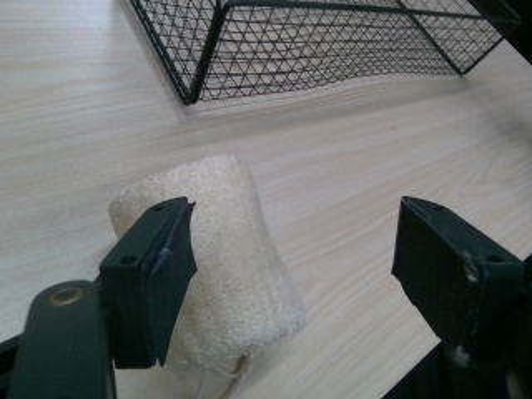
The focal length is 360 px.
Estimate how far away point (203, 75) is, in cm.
21.5
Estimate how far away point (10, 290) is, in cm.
15.8
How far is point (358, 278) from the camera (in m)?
0.23
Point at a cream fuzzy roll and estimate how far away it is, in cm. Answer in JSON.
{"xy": [243, 306], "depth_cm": 12.8}
